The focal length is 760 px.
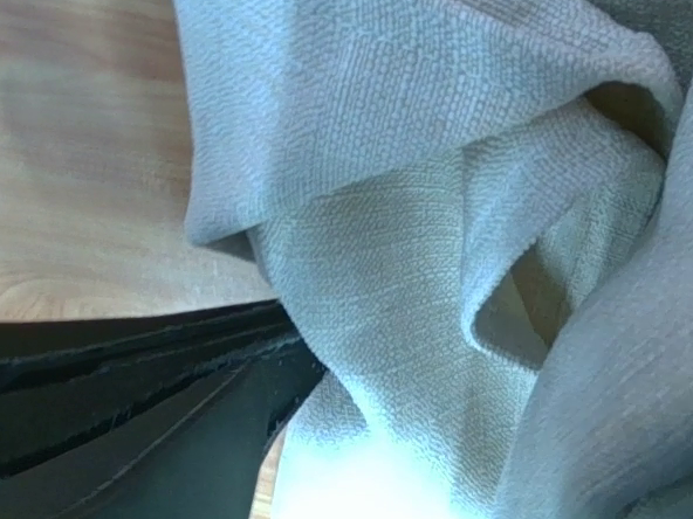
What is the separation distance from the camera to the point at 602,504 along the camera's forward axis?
0.085 meters

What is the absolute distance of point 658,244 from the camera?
0.294 ft

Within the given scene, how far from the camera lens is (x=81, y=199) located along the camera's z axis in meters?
0.194

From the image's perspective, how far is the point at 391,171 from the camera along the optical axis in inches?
4.68

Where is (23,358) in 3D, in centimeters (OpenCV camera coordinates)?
(-5.6, 1.7, 13.9)

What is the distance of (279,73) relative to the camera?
11.2 centimetres

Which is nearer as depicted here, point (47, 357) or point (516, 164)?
point (516, 164)

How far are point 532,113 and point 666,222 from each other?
0.023m

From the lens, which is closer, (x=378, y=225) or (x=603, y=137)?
(x=603, y=137)

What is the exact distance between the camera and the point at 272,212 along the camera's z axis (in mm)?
123

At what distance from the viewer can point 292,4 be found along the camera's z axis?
0.352 ft

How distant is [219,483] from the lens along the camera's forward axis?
0.403ft

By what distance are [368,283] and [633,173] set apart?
51mm

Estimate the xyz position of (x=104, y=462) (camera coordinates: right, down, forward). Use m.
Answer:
(-0.030, 0.026, 0.098)

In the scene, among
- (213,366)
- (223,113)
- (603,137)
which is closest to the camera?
(603,137)

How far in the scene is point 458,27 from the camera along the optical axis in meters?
0.099

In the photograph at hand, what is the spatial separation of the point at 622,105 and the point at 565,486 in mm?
54

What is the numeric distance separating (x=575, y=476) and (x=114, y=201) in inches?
5.48

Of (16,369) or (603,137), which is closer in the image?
(603,137)

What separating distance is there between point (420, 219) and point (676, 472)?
0.201 feet

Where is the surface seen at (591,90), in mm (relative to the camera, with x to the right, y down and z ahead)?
(35, -24, 105)

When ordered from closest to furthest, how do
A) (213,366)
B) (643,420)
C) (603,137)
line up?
(643,420) < (603,137) < (213,366)
